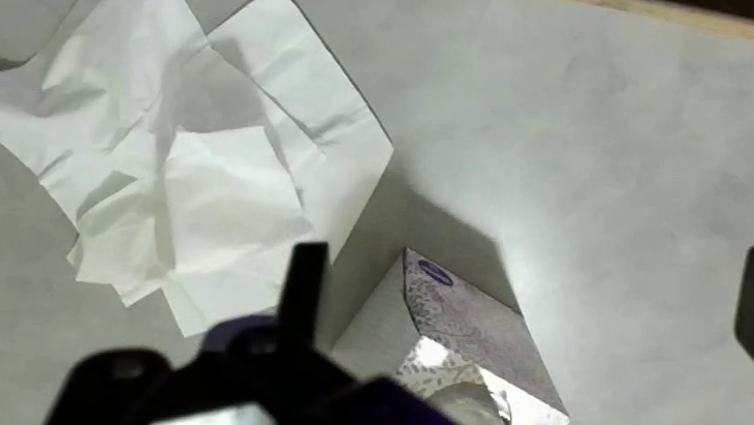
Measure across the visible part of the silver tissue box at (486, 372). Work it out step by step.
Actual span ≈ 16.3 cm
Edges: (366, 302), (568, 420)
Span in pixels = √((568 - 366)² + (420 - 302)²) = 234 px
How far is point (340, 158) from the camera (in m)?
0.535
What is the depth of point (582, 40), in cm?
52.1
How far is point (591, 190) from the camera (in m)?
0.556
